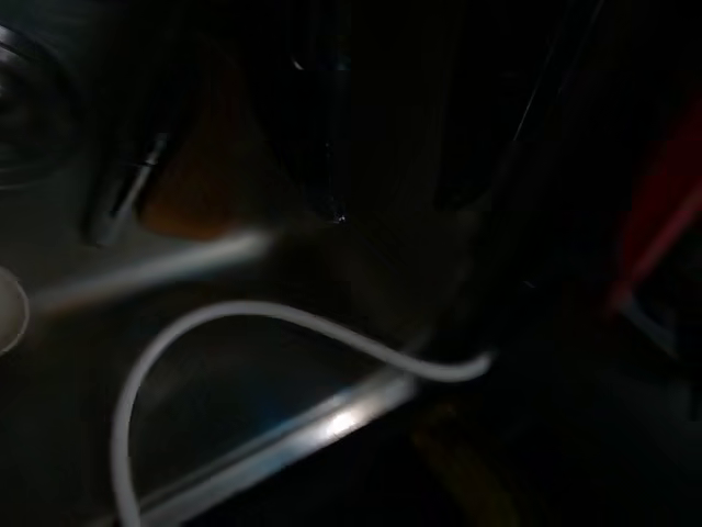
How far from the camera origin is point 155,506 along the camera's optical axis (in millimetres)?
285

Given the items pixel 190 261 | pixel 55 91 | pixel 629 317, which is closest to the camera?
pixel 55 91

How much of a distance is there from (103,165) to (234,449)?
8.84 inches

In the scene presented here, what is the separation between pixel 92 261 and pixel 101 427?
135mm

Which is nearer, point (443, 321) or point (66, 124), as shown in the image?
point (66, 124)

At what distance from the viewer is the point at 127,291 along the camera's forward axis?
0.377 meters

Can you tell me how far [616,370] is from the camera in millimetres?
311

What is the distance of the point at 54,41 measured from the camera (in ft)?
0.817

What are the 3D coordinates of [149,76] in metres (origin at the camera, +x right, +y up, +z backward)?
(-0.126, 0.128, -0.279)

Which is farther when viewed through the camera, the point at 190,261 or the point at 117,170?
the point at 190,261

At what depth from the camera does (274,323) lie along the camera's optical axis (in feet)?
1.257

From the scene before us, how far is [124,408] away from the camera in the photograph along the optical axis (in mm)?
301

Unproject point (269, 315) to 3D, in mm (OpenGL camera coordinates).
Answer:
(-63, -32, -355)

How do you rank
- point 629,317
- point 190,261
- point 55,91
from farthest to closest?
point 190,261 > point 629,317 > point 55,91

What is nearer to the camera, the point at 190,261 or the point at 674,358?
the point at 674,358

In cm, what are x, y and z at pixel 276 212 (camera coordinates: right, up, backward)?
(-6.7, 6.1, -41.9)

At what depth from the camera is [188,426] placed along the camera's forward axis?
1.045ft

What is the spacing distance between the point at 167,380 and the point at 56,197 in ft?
0.518

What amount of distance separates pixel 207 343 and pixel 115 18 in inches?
9.27

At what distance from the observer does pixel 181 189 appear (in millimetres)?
347

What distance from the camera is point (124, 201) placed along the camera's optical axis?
1.094 feet

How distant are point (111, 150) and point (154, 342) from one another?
140 mm

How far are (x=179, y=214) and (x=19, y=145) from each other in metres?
0.114
